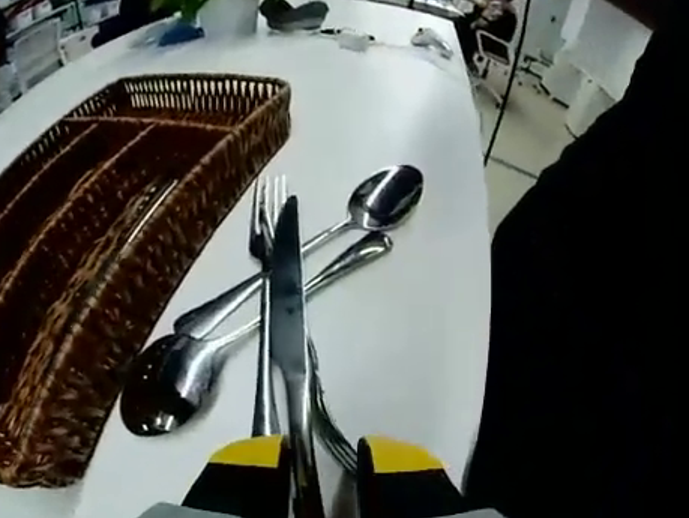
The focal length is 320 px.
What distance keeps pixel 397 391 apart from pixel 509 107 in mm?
3122

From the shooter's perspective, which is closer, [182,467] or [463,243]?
[182,467]

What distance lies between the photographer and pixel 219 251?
7.66 inches

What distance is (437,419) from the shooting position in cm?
14.8

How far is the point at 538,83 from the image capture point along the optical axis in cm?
337.4

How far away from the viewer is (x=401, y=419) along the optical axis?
14.6cm

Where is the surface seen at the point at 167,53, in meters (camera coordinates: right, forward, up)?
(-0.365, 0.491, 0.449)

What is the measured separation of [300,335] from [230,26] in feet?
2.374

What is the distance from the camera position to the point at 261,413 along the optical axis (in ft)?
0.441

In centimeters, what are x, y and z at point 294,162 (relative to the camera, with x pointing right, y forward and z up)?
(-4.1, 25.9, 8.2)

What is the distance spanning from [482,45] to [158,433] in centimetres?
293.3

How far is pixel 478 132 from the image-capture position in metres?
0.351

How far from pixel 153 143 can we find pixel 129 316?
0.151m

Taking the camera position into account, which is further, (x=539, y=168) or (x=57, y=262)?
(x=539, y=168)

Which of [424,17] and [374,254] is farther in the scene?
[424,17]

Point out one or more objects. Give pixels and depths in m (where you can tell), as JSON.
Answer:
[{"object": "white table", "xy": [424, 344], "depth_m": 0.174}, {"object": "wicker basket", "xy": [26, 452]}, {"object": "fork", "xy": [264, 269], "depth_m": 0.186}]

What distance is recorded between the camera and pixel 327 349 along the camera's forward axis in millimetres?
165

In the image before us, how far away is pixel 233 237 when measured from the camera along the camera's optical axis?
0.202m
